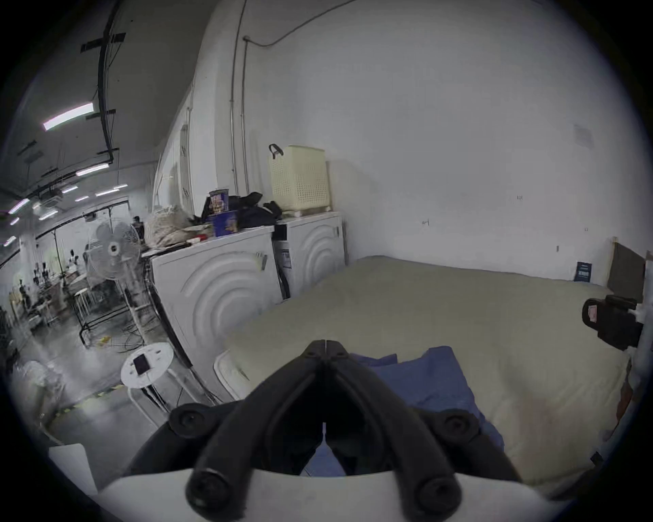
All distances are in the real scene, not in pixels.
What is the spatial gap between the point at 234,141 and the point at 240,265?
141.9 centimetres

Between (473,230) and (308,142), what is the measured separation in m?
1.488

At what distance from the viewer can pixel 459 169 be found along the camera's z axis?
0.923 meters

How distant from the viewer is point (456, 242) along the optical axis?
1066mm

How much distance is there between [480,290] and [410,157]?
0.929 meters

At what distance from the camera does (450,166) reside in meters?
0.954

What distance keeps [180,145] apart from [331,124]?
2.087 meters

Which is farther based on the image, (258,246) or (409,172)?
(409,172)

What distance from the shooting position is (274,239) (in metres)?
1.025

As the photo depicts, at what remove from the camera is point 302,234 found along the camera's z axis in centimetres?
107.5

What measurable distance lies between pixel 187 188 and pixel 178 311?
7.260ft

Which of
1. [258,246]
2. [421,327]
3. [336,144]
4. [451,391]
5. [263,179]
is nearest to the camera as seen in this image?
[451,391]

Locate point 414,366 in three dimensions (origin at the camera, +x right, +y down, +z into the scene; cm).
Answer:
(21.5, 25.8, 40.1)

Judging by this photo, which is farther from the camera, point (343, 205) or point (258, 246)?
point (343, 205)

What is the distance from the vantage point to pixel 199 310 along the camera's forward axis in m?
0.635

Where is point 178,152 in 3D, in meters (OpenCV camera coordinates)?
(-2.038, -1.502, 1.839)

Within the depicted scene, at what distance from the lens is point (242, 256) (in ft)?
2.558

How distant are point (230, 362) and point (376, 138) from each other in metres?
1.554

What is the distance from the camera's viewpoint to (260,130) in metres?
1.621

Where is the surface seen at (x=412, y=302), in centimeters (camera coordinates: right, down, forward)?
(35.0, 16.5, 73.0)

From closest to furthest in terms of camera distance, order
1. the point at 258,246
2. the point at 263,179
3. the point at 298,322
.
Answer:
the point at 298,322
the point at 258,246
the point at 263,179

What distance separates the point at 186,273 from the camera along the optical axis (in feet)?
1.933
